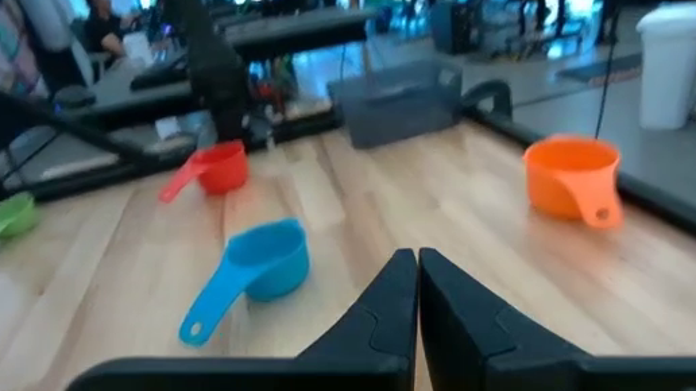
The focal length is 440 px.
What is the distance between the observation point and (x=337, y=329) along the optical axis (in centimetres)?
6.6

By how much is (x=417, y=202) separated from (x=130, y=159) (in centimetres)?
47.6

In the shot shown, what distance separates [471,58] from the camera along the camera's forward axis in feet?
16.042

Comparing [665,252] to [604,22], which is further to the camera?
[604,22]

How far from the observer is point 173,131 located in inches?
39.81

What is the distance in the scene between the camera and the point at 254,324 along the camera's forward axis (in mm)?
362

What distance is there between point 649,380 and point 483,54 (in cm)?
531.5

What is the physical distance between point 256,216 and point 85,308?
191mm

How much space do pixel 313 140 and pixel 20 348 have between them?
1.517ft

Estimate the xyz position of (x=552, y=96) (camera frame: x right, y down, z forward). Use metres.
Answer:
(1.595, -0.774, 3.287)

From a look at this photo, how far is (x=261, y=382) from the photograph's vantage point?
0.035 m

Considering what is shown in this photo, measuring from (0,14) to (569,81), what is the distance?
5144 millimetres

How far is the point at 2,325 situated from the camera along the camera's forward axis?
433 mm

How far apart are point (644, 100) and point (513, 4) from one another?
270.9 cm

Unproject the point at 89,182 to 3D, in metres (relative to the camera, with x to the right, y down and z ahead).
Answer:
(-0.404, -0.020, 0.709)

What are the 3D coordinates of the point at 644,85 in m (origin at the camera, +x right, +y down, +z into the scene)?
(1.768, -0.657, 2.466)

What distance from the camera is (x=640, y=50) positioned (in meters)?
3.944

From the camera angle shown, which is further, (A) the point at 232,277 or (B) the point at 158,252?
(B) the point at 158,252

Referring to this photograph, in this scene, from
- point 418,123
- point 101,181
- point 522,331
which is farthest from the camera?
point 101,181

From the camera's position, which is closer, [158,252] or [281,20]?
[158,252]

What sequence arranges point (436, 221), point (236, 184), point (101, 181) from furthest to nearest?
point (101, 181)
point (236, 184)
point (436, 221)

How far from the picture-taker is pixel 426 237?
0.422 m

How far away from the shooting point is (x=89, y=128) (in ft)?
2.233
